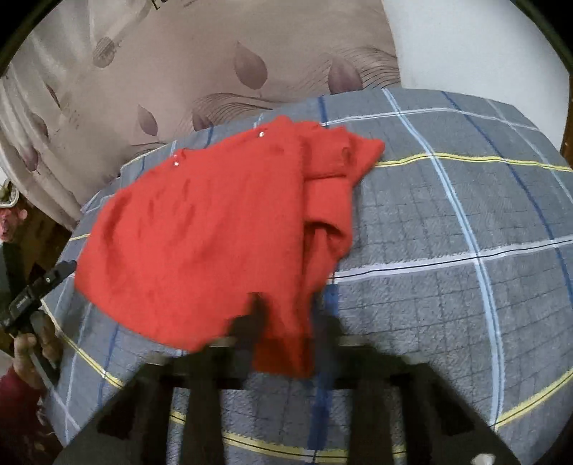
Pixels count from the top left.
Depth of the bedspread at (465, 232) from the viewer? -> It's 11.8 centimetres away.
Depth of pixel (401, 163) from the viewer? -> It's 17.5 centimetres away.
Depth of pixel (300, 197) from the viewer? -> It's 14.9 centimetres away.
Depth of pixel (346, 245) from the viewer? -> It's 13.2 centimetres away.
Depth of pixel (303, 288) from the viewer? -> It's 12.6 centimetres away.
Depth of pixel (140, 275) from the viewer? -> It's 19.1 centimetres away.
